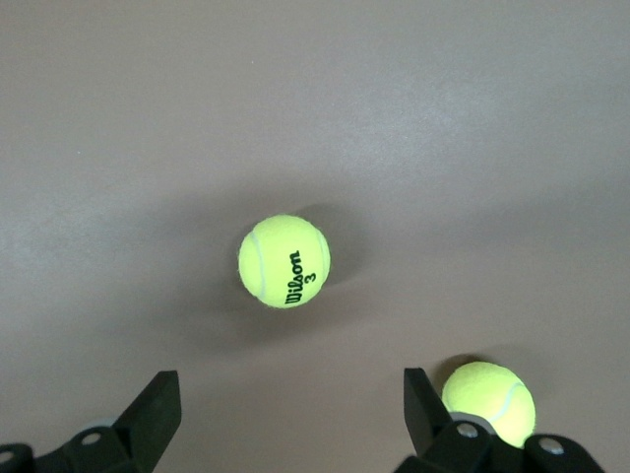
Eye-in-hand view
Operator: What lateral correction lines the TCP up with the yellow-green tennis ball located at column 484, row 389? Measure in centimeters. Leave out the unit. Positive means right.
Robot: +13.9
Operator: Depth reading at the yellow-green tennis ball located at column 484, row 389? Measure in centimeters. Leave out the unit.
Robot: 28.6
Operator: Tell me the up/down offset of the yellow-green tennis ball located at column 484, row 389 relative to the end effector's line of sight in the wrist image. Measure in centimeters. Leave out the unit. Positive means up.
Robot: -6.9
